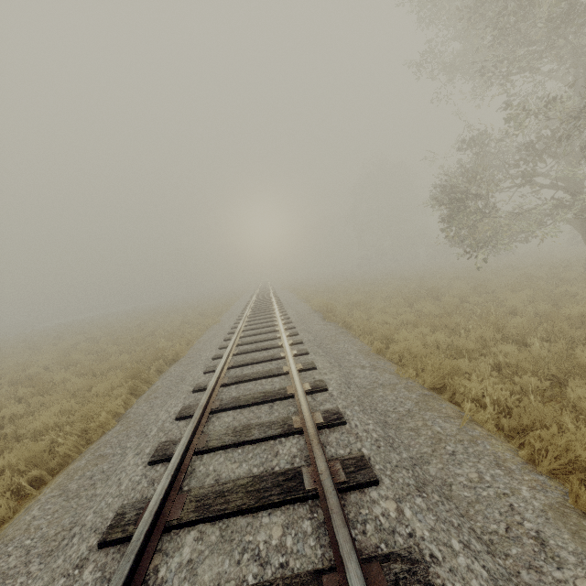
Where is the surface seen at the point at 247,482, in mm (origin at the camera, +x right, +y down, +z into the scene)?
(-455, 1898, 2941)

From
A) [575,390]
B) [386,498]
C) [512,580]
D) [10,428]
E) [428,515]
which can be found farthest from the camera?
[10,428]

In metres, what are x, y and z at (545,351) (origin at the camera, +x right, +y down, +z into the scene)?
(5.05, 1.16, 5.86)

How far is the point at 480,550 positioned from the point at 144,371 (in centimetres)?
763

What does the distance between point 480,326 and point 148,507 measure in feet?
25.8

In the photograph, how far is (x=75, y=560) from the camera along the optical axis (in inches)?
95.7

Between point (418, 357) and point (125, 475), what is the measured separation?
5.37 m

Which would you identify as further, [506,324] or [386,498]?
[506,324]

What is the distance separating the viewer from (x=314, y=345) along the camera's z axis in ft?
25.4

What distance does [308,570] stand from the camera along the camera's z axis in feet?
6.54

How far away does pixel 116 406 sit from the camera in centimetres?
591

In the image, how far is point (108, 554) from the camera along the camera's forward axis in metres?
2.44

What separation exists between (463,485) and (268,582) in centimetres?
192

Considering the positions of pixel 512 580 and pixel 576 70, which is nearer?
pixel 512 580

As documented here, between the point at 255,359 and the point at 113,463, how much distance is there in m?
3.54

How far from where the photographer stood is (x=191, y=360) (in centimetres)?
882

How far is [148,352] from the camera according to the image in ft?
38.1

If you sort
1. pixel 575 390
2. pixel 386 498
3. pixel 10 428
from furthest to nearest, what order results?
pixel 10 428
pixel 575 390
pixel 386 498

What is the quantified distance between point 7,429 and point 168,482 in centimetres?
623

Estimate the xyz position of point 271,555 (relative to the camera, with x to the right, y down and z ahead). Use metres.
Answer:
(-0.16, 1.97, 2.21)

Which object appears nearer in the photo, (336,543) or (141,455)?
(336,543)

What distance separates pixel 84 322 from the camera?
31.0 meters

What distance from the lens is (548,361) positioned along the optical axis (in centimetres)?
537
